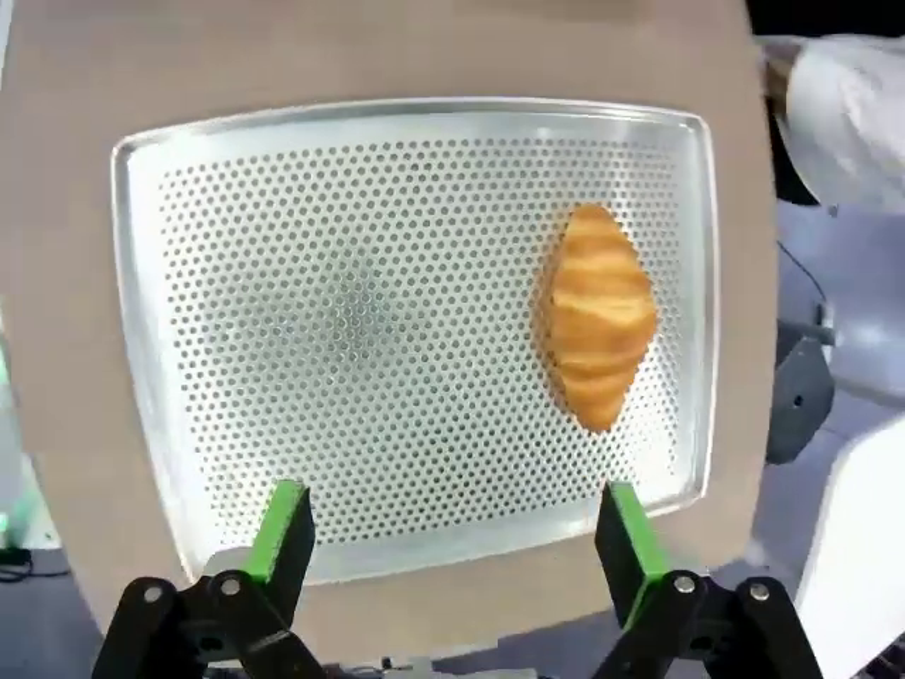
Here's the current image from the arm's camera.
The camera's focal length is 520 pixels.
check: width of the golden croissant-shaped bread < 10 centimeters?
yes
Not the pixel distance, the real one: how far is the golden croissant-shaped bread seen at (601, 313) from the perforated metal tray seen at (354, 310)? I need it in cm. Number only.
14.8
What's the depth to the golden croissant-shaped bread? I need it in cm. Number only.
29.3
